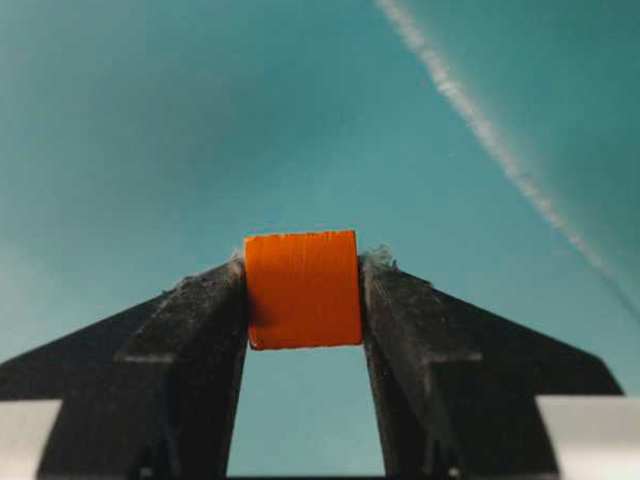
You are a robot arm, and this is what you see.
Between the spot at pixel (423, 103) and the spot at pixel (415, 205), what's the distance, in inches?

Close to 1.9 inches.

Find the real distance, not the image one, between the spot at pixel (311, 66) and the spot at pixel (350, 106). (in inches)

~1.0 inches

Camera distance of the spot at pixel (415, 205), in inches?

Roughly 12.1 inches.

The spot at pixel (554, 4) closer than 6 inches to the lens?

no

